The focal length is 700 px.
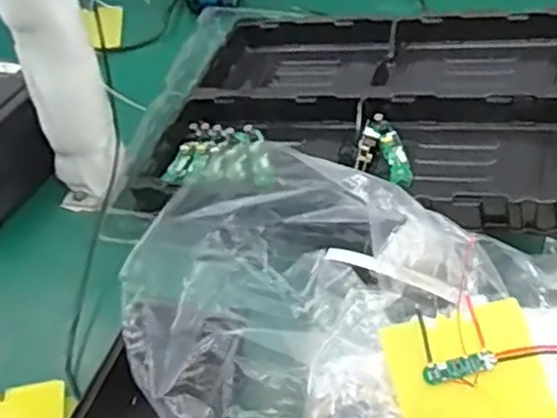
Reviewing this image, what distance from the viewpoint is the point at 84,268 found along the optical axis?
2.457 feet

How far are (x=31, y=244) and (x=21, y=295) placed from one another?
73 millimetres

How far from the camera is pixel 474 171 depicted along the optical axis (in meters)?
0.721

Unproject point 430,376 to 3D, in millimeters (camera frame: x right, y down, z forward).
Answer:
(131, 143, 579)

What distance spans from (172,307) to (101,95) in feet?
0.970

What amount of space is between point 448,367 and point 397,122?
0.306m

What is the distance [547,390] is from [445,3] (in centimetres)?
72.9

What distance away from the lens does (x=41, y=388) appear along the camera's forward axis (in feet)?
2.140

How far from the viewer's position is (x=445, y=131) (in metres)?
0.761

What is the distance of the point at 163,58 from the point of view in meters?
1.075

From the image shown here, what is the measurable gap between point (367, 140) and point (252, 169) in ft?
0.430

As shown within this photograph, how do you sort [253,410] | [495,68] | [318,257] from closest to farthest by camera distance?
[253,410] → [318,257] → [495,68]

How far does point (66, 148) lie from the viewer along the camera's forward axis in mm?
821

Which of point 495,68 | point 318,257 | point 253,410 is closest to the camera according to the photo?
point 253,410

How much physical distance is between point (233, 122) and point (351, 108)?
14.5cm

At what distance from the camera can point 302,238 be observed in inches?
28.35

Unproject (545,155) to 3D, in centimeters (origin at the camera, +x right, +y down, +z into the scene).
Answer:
(27.6, -5.5, 70.0)

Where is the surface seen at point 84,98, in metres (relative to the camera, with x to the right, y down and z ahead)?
(-0.197, -0.112, 0.786)

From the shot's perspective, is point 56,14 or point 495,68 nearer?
point 56,14

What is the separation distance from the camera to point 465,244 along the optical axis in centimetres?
63.2

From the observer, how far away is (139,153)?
2.775ft

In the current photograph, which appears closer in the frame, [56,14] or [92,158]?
[56,14]

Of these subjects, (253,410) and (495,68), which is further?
(495,68)
